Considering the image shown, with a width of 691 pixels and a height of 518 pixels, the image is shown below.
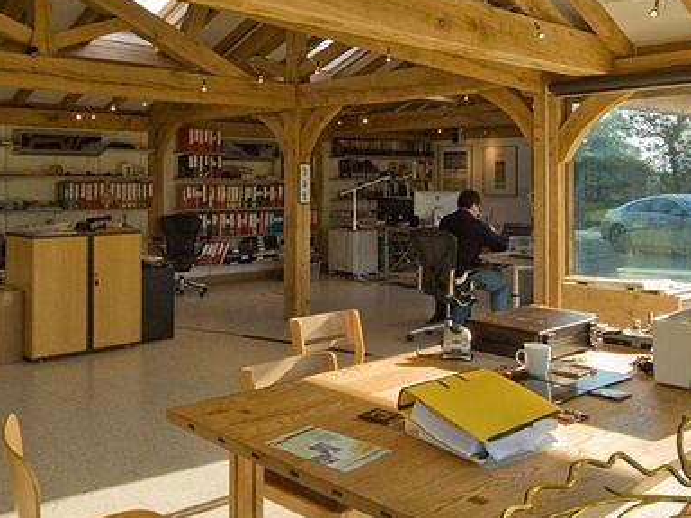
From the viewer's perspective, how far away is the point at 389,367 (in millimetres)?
3073

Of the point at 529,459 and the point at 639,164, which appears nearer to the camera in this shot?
the point at 529,459

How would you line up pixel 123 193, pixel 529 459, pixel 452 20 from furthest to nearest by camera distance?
pixel 123 193 > pixel 452 20 > pixel 529 459

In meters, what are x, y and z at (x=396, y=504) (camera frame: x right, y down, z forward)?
(0.11, 0.55, 1.87)

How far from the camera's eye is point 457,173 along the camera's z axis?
14.2m

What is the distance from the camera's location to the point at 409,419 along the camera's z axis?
2345mm

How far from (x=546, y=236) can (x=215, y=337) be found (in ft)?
10.9

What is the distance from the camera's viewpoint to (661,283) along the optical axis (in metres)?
6.47

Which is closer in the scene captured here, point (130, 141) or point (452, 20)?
point (452, 20)

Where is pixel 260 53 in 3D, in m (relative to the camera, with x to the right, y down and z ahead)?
(-0.96, -2.31, 8.36)

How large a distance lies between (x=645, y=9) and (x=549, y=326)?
3385 mm

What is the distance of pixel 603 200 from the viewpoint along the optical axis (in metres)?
6.76

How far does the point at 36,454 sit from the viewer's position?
4398 mm

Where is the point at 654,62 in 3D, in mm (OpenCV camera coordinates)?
(2284, -1493, 5883)

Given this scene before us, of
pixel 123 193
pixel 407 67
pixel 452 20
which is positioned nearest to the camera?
pixel 452 20

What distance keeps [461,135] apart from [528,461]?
11.8 meters

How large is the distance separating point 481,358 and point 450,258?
14.6 feet

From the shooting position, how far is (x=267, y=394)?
2692 millimetres

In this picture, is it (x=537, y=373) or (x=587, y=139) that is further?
(x=587, y=139)

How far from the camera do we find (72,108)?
965cm

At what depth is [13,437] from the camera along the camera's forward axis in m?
2.23

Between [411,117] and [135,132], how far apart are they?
12.8 feet

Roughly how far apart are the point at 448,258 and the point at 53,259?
145 inches
